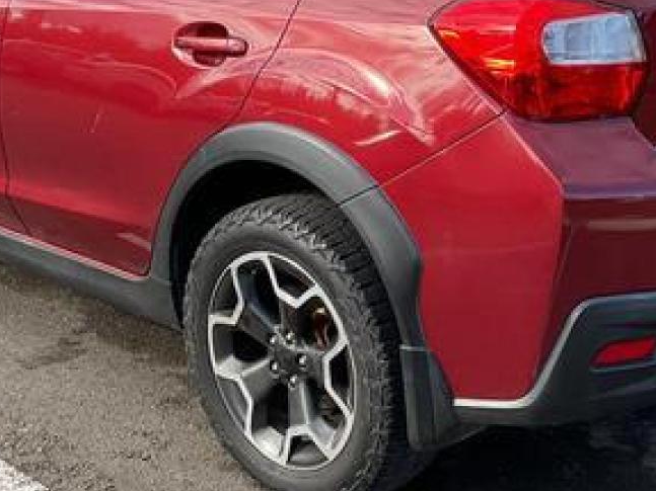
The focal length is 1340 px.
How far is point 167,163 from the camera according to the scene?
3305 mm

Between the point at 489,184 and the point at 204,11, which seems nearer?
the point at 489,184

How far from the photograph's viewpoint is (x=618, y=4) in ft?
8.94

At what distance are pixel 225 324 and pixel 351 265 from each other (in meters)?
0.50

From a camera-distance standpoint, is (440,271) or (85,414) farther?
(85,414)

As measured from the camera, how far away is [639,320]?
2701mm

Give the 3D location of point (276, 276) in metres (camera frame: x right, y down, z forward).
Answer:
(-0.12, 0.07, 3.15)

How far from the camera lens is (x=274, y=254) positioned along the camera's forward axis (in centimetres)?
308

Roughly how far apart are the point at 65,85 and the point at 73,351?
1.01 m

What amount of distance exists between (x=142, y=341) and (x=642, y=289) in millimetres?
2014

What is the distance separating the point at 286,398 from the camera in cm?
332

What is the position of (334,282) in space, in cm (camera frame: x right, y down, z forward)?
(1, 8, 295)

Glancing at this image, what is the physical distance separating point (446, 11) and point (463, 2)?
0.04 metres

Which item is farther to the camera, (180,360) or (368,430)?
(180,360)

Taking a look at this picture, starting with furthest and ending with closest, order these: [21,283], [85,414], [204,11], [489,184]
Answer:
[21,283] → [85,414] → [204,11] → [489,184]

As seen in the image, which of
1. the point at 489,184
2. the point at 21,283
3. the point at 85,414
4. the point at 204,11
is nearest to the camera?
the point at 489,184

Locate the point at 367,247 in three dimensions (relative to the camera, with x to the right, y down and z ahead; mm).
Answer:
(85, 4, 2895)

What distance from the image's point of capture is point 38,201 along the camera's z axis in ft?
12.4

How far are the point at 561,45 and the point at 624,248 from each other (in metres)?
0.42

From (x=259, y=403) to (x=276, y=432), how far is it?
0.08 m

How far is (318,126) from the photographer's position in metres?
2.93

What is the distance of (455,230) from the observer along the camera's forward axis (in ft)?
9.00

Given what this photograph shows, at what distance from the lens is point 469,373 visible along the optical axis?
2824mm
